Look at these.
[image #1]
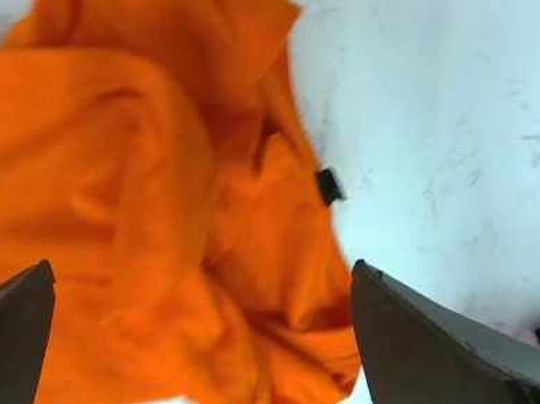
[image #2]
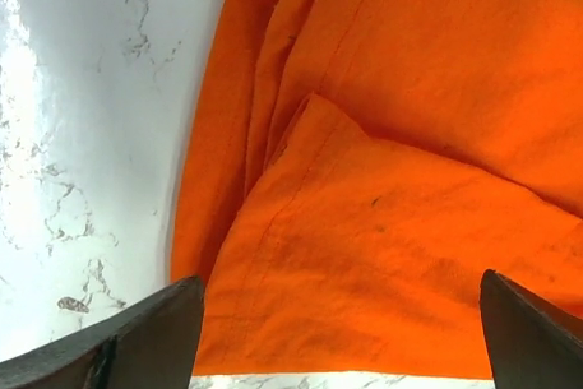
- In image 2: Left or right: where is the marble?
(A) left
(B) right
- A
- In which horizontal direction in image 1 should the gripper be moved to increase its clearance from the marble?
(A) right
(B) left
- B
